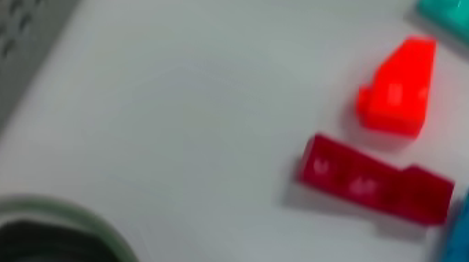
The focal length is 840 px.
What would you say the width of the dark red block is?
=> 1.6 centimetres
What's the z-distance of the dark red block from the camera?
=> 27.2 centimetres
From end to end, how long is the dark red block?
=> 4.9 centimetres
